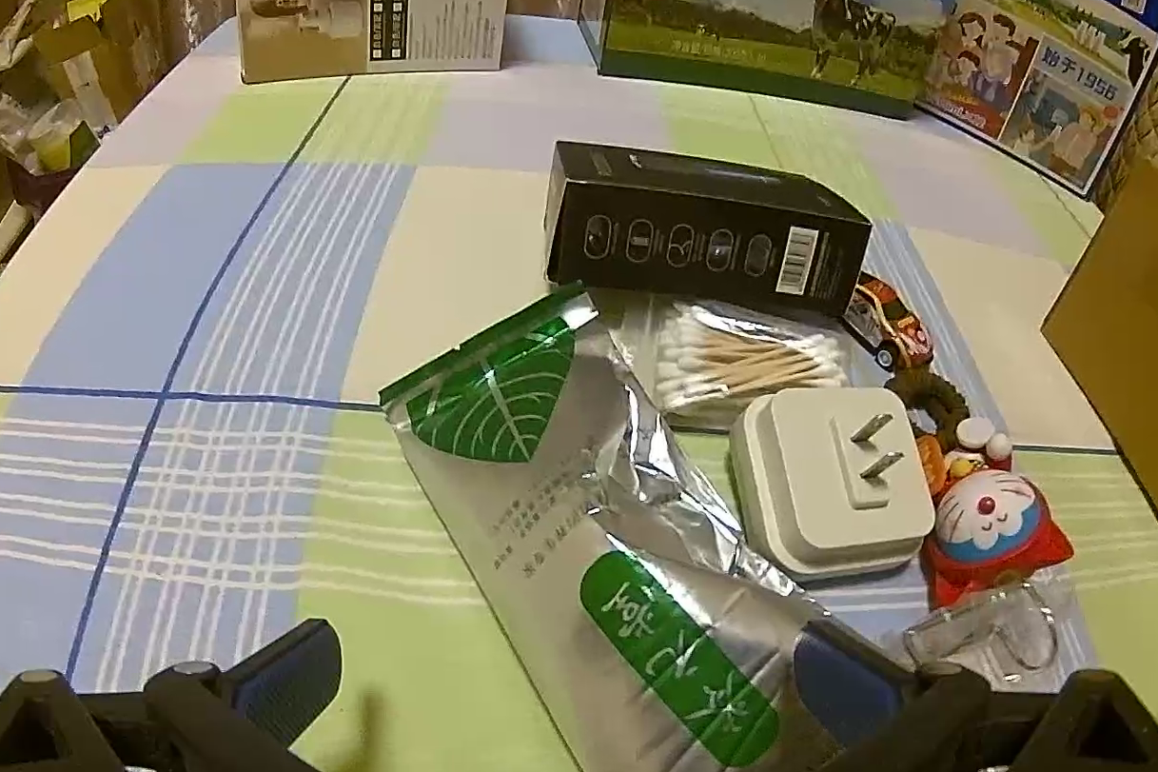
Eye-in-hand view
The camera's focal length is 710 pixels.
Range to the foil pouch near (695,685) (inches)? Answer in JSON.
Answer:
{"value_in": 6.4}
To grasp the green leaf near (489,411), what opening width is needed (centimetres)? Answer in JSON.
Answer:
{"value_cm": 4.9}
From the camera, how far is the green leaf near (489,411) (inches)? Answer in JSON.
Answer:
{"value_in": 8.5}
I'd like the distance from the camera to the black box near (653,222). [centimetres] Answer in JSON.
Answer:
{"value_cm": 25.7}
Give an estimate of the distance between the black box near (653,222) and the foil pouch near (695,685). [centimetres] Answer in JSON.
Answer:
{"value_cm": 17.2}
